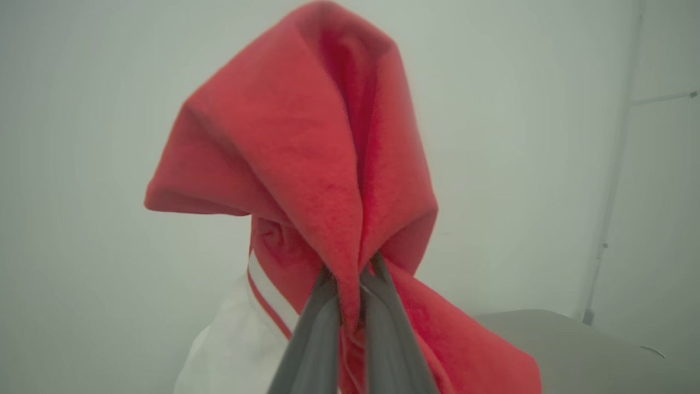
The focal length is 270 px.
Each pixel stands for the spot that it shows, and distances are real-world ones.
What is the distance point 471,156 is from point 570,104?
408mm

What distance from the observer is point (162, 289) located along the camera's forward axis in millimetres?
656

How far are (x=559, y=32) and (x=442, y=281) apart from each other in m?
0.88

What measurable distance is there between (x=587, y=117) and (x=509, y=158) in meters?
0.30

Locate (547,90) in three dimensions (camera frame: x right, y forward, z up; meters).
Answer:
(0.669, 0.869, 0.422)

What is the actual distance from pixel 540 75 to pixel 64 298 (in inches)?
57.26

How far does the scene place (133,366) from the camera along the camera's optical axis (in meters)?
0.66

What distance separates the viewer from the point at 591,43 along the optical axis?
818 mm

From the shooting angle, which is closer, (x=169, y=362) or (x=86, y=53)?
(x=86, y=53)

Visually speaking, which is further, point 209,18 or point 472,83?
point 472,83

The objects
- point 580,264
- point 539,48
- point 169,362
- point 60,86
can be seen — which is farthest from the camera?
point 580,264

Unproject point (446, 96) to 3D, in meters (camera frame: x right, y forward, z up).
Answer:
(0.286, 0.773, 0.351)

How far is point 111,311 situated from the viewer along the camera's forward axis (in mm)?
622

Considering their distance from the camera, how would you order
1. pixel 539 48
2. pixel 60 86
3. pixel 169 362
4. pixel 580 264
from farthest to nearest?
pixel 580 264 > pixel 539 48 > pixel 169 362 > pixel 60 86

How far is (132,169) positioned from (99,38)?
0.905 feet

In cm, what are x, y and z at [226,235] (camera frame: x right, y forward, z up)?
(-31.2, 68.8, -4.8)

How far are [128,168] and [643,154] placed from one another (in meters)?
1.51

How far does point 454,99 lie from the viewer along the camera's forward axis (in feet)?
2.57

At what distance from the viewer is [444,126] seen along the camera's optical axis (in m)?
0.79

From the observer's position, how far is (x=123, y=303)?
0.63 m

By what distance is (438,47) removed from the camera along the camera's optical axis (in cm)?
73.8

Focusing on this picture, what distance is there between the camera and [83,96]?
534 mm

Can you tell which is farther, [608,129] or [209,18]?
[608,129]
